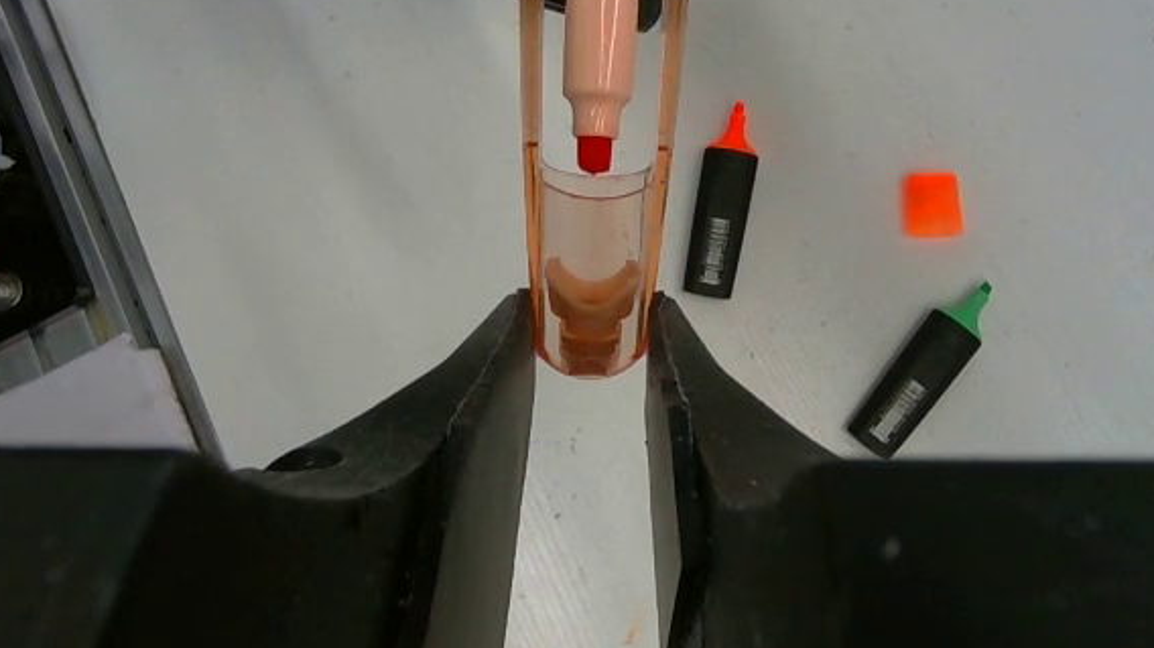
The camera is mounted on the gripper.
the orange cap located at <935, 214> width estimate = 1 inch
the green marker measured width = 1 inch
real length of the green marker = 4 inches
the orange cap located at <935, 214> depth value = 15 inches
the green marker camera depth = 15 inches
